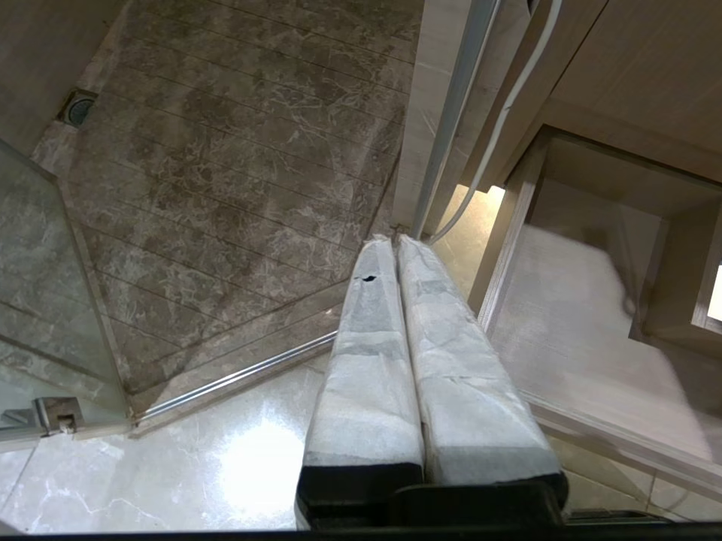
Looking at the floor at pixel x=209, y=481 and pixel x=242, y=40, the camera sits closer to the floor at pixel x=209, y=481.
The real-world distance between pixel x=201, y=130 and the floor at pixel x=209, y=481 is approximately 0.730 metres.
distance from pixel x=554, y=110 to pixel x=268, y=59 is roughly 0.742 metres
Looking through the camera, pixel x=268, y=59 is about 1.122 metres away.
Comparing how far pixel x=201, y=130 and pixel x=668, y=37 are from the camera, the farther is pixel x=201, y=130.
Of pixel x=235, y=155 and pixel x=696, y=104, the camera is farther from pixel x=235, y=155.
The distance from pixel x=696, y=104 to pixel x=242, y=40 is 0.950 metres.
